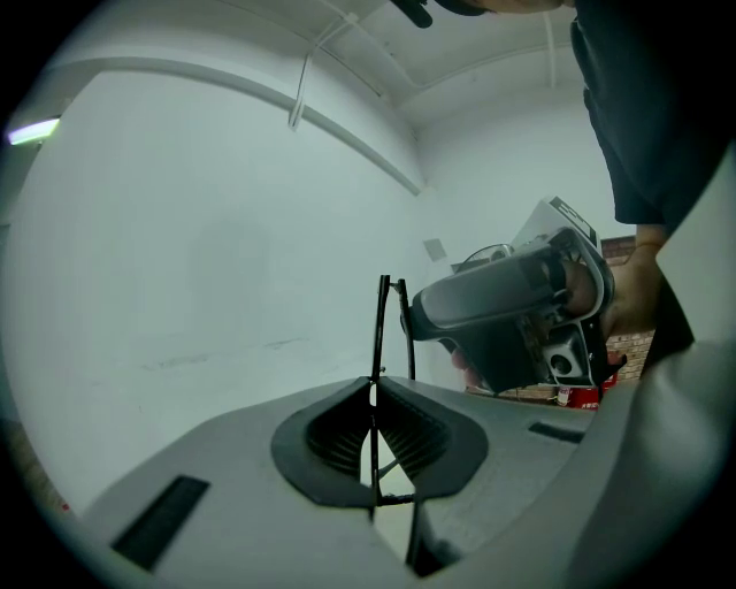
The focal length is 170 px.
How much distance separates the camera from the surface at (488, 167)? Approximately 125.9 centimetres.
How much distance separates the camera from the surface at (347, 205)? Approximately 84.1 centimetres.
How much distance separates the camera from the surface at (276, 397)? Approximately 49.5 centimetres.
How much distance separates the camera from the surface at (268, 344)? Approximately 50.8 centimetres.
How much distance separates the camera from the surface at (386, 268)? Approximately 103.4 centimetres.
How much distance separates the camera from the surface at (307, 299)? Approximately 63.5 centimetres.
